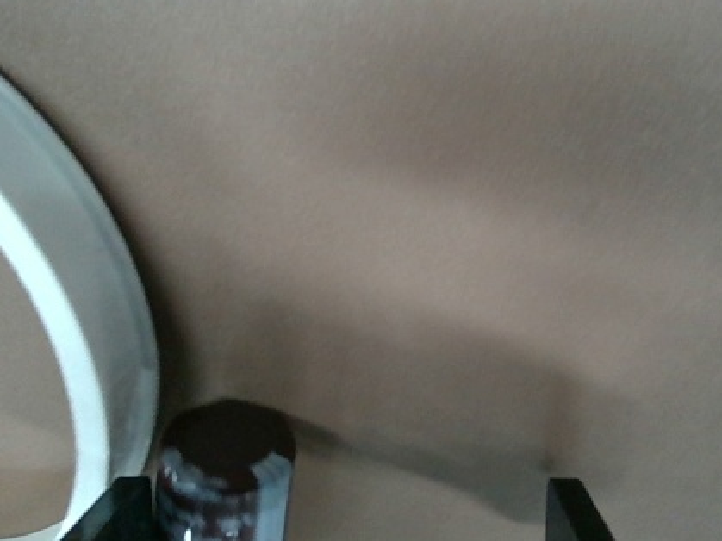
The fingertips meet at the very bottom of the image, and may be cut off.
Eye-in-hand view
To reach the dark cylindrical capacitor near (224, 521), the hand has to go left.
